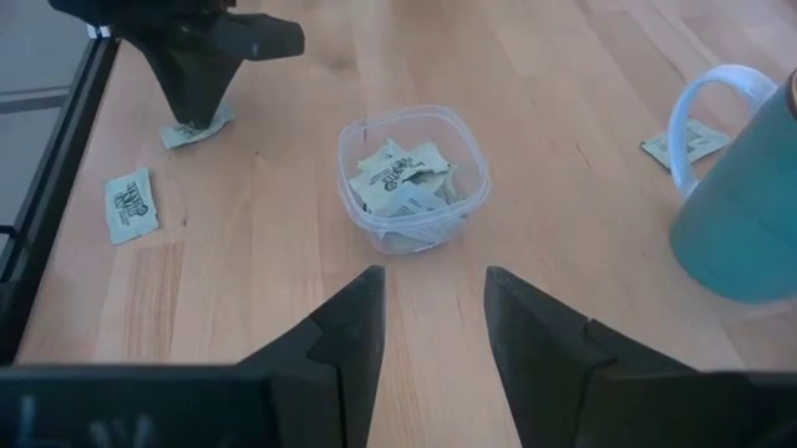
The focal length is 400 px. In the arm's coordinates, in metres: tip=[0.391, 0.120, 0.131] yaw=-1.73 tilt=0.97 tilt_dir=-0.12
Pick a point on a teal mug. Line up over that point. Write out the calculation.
Teal mug: pixel (735, 225)
Spot straight below the gripper: (430, 399)
Gap right in the image ≈ 0.167 m
Gap up in the image ≈ 0.075 m
Image right, in the arm's axes = (cos(yaw), sin(yaw)) = (cos(-1.73), sin(-1.73)) = (-0.159, -0.987)
Image up, in the arm's axes = (-sin(yaw), cos(yaw)) = (0.987, -0.159)
Move = gap right * image right + gap up * image up = 0.167 * (-0.159, -0.987) + 0.075 * (0.987, -0.159) = (0.047, -0.177) m
Target = tip + move = (0.391, 0.120) + (0.047, -0.177) = (0.438, -0.057) m
Distance to move = sqrt(0.047^2 + (-0.177)^2) = 0.183 m
Lined up before moving (within 0.02 m)? 0.183 >= 0.02, so no
